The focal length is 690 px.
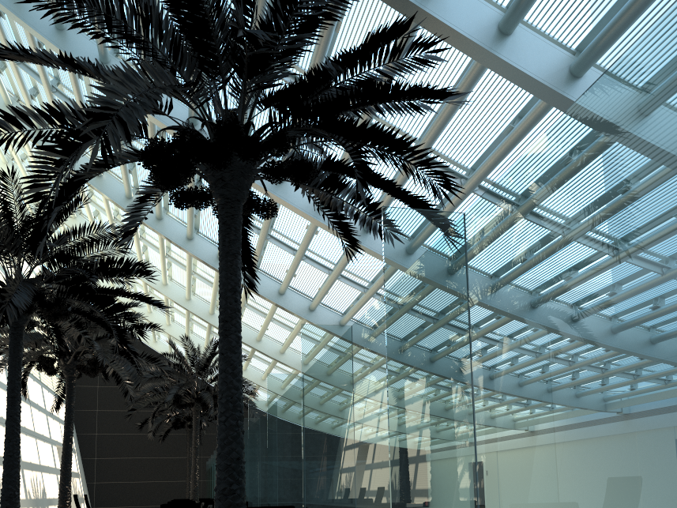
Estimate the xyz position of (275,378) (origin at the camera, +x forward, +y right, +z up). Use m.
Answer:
(9.29, -0.87, -1.69)

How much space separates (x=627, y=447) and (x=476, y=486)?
4.53 ft

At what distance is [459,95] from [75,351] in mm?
13298

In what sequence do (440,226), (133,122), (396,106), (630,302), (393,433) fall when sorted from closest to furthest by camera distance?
(630,302), (393,433), (440,226), (133,122), (396,106)

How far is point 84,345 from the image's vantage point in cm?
1597

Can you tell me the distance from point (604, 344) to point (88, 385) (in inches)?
1417

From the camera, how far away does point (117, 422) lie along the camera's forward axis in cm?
3491

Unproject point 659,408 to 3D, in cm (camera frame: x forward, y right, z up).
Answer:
(229, 111, -53)

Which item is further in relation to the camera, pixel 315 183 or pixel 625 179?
pixel 315 183

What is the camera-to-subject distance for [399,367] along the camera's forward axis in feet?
12.4

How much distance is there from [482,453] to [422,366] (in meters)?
0.58

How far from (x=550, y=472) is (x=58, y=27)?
13.4 meters

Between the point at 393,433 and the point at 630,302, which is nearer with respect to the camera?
the point at 630,302

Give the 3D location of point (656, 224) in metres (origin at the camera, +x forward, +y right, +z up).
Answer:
(2.44, 1.11, 0.10)

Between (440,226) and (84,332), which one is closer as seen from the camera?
(440,226)

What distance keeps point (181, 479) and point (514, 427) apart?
34293mm

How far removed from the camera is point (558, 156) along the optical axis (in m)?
3.16

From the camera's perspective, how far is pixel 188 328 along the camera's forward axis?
28993 mm

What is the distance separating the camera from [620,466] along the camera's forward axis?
8.04 feet

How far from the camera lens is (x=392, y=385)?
3.74 meters

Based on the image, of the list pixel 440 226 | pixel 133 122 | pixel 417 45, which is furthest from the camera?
pixel 417 45

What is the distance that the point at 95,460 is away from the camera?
112 ft

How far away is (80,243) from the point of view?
12.8 m
